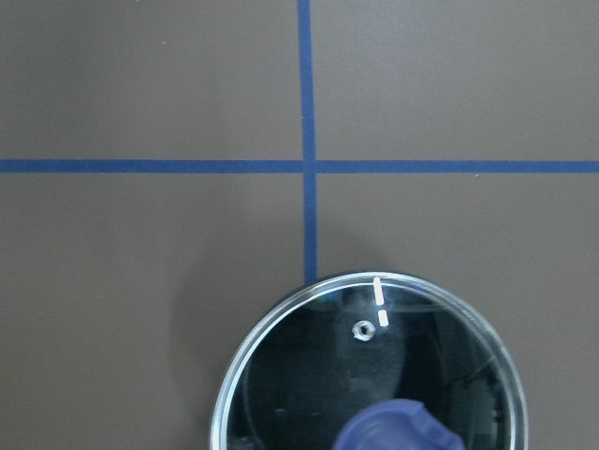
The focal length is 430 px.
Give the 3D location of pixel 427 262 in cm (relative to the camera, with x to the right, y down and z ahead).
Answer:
(10.1, 2.9, 34.4)

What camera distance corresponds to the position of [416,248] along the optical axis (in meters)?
0.344

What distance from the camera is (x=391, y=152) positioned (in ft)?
1.143

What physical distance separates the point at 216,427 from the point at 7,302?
0.189m

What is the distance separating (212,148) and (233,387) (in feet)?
0.584

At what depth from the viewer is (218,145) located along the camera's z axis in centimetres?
33.6

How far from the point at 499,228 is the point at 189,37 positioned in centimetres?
29.0

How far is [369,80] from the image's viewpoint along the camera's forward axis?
35.1 cm

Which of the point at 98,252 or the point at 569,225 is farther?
the point at 569,225

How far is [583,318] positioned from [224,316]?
0.947 feet

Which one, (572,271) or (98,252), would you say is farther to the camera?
(572,271)

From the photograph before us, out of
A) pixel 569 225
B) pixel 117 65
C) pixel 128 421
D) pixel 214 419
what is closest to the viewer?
pixel 214 419

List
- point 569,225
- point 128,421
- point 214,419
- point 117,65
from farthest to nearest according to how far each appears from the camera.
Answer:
point 569,225, point 117,65, point 128,421, point 214,419

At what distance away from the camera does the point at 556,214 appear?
0.357m

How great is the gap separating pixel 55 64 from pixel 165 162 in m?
0.112

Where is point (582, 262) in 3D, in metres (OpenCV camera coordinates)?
(0.232, 0.030, 0.355)

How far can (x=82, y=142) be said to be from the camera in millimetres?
327

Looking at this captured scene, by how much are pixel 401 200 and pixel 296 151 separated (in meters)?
0.092

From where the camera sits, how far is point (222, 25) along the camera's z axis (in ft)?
1.128

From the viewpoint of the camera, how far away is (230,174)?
33.5 centimetres

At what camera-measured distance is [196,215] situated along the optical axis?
330mm

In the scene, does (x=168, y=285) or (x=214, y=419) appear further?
(x=168, y=285)

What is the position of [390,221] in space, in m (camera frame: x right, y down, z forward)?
(0.072, -0.004, 0.344)
